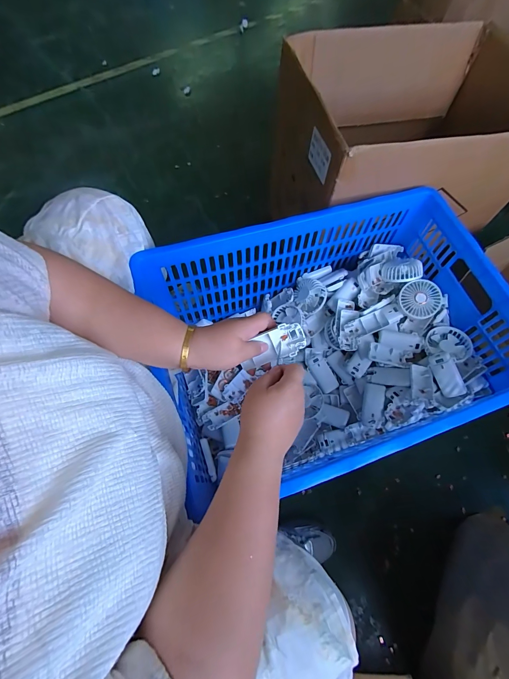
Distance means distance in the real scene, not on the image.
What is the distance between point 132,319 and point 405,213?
615 mm

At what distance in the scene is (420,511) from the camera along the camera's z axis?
0.714 meters

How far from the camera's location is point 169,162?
1.211 meters

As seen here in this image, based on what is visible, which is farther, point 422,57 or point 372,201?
point 422,57

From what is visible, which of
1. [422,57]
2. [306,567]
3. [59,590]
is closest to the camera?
[59,590]

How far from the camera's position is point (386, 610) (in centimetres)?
63.8

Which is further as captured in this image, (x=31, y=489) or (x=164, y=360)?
(x=164, y=360)

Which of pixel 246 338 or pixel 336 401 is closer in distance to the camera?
pixel 246 338

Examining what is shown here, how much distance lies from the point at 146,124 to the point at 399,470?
1.537 metres

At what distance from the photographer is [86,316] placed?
356 millimetres

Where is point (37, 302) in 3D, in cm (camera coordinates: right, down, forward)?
(-19.8, -3.2, 29.6)

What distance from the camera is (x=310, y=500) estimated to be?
0.746 m

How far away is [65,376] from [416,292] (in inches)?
26.02

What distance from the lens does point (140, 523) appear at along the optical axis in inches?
9.96

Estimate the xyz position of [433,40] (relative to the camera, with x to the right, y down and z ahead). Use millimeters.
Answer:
(423, -699, 745)

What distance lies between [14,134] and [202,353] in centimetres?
142.7

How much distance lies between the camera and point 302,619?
0.296 metres

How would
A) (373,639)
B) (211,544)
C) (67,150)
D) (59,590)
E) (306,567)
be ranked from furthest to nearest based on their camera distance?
(67,150) > (373,639) > (306,567) > (211,544) > (59,590)

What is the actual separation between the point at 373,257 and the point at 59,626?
2.547 feet

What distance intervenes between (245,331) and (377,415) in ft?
1.327

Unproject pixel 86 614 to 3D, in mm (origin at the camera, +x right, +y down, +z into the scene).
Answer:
(-106, 176, 196)

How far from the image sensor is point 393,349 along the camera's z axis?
66.8 cm

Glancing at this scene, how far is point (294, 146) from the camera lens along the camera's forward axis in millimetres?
790
